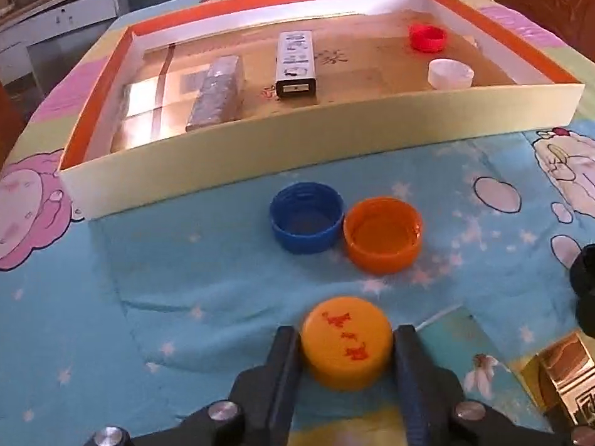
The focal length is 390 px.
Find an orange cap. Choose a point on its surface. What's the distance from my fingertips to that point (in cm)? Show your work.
Where the fingertips would meet: pixel (347, 338), depth: about 13.1 cm
Orange cap: pixel (346, 333), depth: about 11.6 cm
Forward = object depth - fingertip depth = 11.6 - 13.1 = -1.5 cm
Right of the fingertips: about 0.0 cm
Down from the fingertips: about -0.6 cm
Distance = sqrt(forward^2 + right^2 + down^2) = sqrt((-1.5)^2 + 0.0^2 + (-0.6)^2) = 1.6 cm
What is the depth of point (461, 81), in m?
0.22
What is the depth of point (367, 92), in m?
0.23
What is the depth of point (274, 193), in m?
0.17
